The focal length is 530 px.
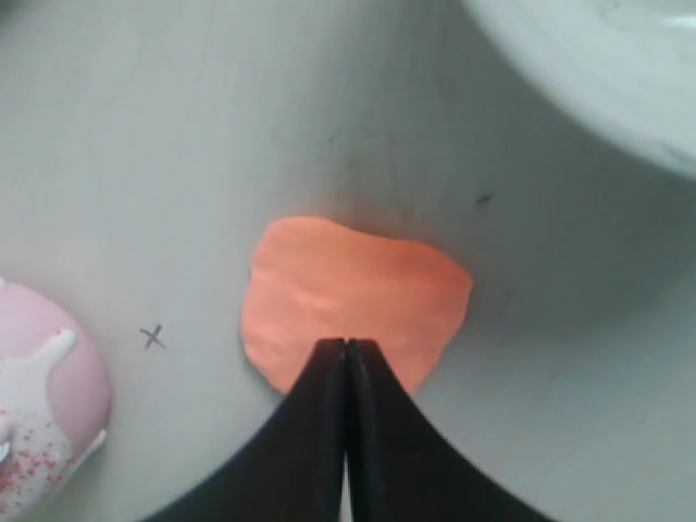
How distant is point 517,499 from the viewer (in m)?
0.064

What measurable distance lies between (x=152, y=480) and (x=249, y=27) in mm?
151

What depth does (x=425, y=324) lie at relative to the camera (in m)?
0.148

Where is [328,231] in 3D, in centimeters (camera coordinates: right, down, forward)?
(-0.5, -0.2, 14.4)

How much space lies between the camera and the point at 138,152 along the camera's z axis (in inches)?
5.81

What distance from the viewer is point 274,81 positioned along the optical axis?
13.8 cm

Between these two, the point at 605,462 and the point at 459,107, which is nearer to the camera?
the point at 459,107

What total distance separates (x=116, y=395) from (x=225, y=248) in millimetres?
66

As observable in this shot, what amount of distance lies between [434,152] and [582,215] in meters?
0.042

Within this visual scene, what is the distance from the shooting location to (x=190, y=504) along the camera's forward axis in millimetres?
60

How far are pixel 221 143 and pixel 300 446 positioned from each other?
0.092 m

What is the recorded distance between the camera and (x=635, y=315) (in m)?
0.150

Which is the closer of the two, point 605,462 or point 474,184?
point 474,184

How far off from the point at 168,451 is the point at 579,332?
13.7 cm

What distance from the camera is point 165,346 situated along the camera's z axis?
0.167m

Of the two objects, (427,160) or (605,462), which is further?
(605,462)

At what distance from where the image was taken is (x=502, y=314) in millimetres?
153

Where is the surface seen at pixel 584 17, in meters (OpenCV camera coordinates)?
(0.053, -0.049, 0.121)

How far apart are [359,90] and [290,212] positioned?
1.49 inches

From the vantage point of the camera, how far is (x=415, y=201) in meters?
0.145

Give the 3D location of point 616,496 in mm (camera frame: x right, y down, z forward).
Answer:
(85, 82, 171)
